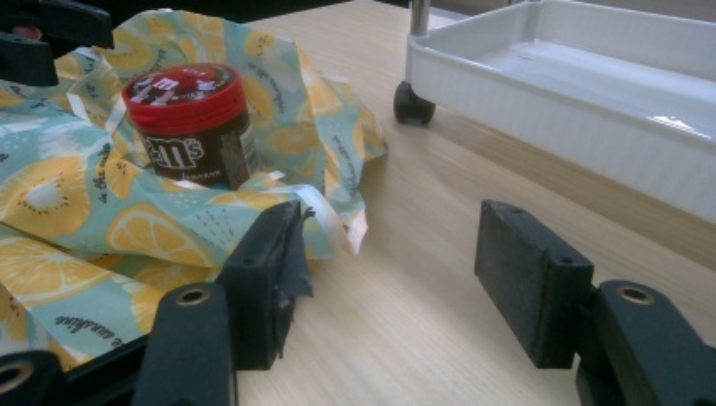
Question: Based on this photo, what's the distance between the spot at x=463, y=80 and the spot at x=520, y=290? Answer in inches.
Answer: ~7.3 inches

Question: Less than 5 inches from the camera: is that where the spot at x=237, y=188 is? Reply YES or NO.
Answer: NO

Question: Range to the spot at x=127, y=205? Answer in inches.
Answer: I'd estimate 5.8 inches.

